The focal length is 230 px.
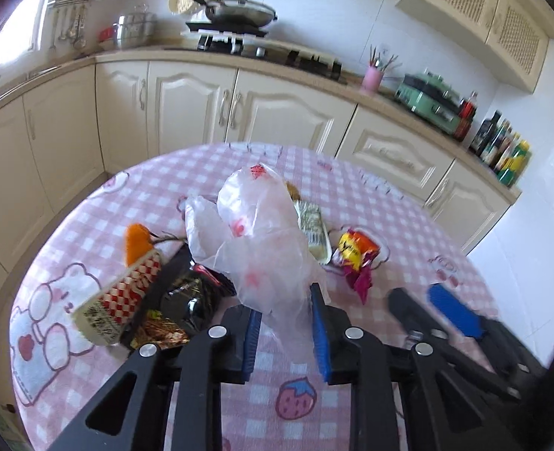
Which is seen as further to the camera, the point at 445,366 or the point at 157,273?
the point at 157,273

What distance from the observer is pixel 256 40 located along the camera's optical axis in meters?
0.678

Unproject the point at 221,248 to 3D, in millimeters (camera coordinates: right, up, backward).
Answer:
(-24, -10, -97)

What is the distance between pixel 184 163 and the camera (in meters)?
0.263

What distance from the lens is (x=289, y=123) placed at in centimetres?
73.5

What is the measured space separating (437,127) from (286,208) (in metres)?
0.953

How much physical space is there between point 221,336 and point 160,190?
0.195m

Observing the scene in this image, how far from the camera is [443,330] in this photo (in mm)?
90

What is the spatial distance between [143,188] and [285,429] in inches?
9.90

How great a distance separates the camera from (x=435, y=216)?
2.615 feet

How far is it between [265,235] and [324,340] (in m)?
0.051

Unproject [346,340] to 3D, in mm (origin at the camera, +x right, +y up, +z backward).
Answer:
(24, -40, -71)

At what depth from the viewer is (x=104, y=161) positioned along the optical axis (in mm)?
1073

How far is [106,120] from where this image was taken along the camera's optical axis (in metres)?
0.875

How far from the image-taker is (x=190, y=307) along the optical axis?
135mm

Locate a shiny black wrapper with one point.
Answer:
(187, 306)

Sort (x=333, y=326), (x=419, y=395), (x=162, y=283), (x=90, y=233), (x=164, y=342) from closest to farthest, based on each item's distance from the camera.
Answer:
(x=419, y=395), (x=333, y=326), (x=164, y=342), (x=162, y=283), (x=90, y=233)

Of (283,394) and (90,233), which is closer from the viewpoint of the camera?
(283,394)

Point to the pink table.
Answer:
(295,429)
